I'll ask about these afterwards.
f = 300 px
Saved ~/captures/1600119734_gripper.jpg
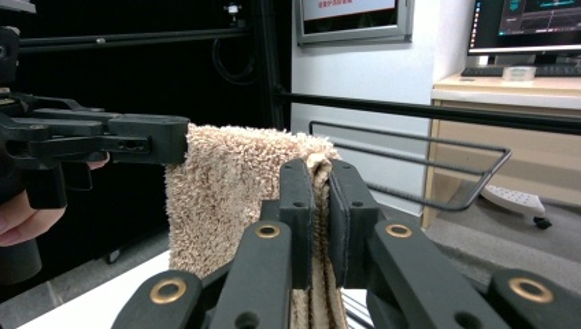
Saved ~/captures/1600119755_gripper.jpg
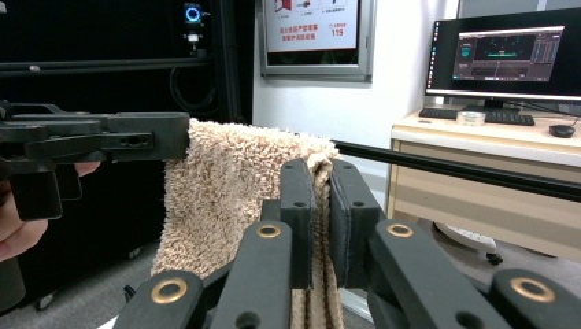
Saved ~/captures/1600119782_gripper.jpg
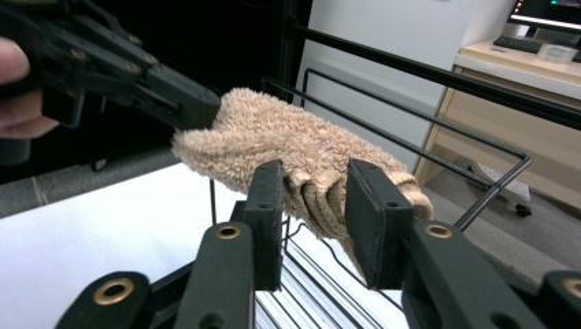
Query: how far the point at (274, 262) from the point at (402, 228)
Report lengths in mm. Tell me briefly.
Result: roughly 33 mm
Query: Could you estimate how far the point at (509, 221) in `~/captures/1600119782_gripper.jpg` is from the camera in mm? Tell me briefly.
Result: Somewhere near 1424 mm.
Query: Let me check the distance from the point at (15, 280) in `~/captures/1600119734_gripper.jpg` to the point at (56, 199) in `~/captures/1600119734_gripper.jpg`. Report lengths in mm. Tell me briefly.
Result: Just about 78 mm.
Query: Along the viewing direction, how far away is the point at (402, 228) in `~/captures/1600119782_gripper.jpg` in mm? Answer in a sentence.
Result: I'd estimate 73 mm.
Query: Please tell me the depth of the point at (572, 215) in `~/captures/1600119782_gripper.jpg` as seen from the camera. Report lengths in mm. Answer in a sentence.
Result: I'd say 1494 mm.
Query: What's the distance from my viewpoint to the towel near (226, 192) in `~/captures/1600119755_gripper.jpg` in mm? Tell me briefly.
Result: About 164 mm.
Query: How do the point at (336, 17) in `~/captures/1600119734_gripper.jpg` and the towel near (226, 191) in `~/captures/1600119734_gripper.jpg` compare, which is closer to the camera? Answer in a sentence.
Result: The towel near (226, 191) in `~/captures/1600119734_gripper.jpg` is nearer.
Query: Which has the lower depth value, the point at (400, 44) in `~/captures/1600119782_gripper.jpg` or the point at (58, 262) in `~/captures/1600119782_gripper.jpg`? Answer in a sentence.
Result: I'd say the point at (58, 262) in `~/captures/1600119782_gripper.jpg`.
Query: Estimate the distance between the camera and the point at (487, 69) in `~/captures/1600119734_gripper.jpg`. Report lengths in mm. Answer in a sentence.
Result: The depth is 1310 mm.
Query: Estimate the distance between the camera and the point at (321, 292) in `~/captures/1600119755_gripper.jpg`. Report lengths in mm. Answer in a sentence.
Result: Its depth is about 94 mm.
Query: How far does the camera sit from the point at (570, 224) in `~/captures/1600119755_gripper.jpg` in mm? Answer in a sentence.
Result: That's 1009 mm.
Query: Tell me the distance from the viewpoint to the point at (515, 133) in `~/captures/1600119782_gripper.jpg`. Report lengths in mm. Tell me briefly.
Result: 1119 mm or so.
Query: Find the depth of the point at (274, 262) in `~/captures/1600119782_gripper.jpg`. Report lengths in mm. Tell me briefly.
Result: Roughly 74 mm from the viewpoint.
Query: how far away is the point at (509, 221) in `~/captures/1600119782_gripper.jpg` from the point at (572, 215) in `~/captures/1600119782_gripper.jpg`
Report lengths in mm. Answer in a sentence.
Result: My estimate is 374 mm.
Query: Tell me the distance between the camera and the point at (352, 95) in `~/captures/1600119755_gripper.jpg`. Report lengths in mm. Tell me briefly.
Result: Depth: 1325 mm.
